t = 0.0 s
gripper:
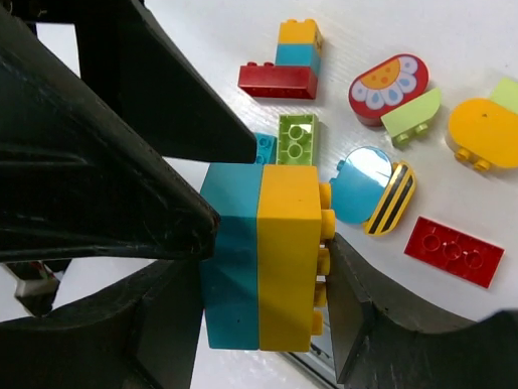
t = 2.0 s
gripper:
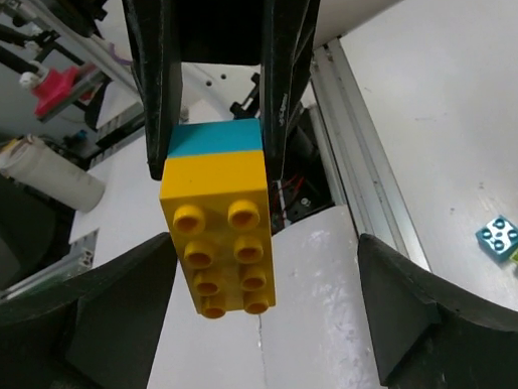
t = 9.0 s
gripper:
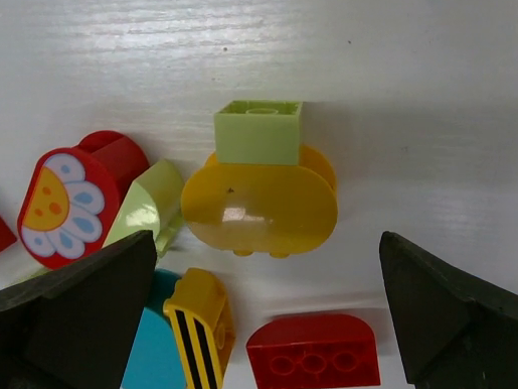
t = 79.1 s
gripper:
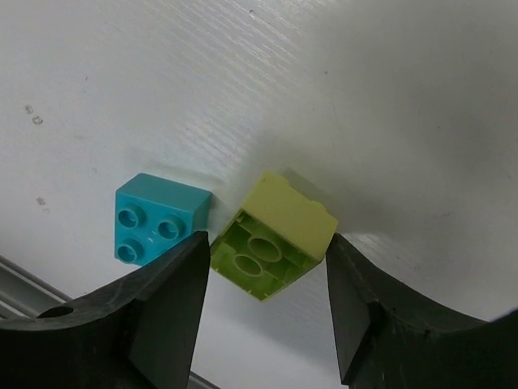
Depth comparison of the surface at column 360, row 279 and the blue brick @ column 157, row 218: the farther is the blue brick @ column 157, row 218.
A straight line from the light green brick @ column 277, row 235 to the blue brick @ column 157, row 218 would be 4.7cm long.
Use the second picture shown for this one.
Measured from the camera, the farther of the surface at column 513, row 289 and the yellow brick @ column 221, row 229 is the surface at column 513, row 289.
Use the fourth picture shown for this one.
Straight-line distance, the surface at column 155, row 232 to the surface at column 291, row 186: 5.4cm.
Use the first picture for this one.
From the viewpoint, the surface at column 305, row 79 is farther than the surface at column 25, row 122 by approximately 23.7cm.
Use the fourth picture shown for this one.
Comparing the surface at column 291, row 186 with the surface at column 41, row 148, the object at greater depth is the surface at column 41, row 148.
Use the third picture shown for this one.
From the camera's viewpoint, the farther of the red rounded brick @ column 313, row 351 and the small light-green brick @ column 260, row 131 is the red rounded brick.
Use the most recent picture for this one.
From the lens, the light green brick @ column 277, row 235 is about 13.2cm away.
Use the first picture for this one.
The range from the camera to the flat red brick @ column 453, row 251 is 28.7cm.
